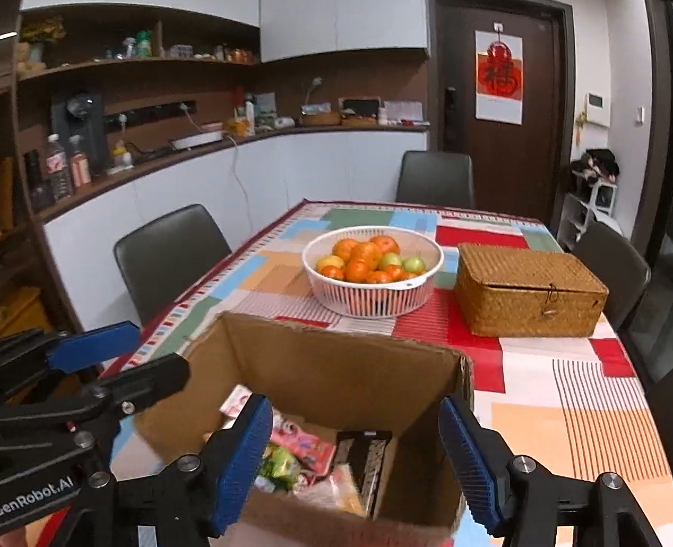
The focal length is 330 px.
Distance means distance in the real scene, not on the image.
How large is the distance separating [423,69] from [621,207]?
1.471 meters

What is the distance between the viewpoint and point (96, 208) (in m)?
0.833

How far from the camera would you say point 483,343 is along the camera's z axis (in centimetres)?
45.3

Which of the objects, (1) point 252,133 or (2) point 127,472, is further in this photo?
(1) point 252,133

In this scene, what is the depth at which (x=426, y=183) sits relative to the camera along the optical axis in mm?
1547

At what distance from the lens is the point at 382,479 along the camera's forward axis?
26.8cm

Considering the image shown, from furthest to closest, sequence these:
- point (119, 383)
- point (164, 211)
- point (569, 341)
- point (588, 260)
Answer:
point (164, 211) > point (588, 260) > point (569, 341) > point (119, 383)

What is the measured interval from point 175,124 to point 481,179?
2018mm

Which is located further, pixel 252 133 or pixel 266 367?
pixel 252 133

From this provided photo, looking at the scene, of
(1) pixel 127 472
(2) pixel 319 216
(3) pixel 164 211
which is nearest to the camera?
(1) pixel 127 472

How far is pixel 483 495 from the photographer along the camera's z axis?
0.064 m

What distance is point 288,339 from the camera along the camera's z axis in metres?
0.284

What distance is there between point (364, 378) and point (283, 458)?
0.351ft

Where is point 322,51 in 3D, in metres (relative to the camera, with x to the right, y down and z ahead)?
(-0.102, -1.310, 1.605)

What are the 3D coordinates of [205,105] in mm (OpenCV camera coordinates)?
(-829, -1074, 1753)

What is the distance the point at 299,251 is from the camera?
794 mm

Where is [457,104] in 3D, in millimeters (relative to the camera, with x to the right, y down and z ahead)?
(804, -1185, 1933)

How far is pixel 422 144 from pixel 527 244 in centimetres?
114.4

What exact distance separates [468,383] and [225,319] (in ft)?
0.734

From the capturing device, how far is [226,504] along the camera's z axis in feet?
0.212

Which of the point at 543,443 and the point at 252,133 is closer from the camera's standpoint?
the point at 543,443

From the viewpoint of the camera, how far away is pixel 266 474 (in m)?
0.258

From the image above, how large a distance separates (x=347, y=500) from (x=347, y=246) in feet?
1.610
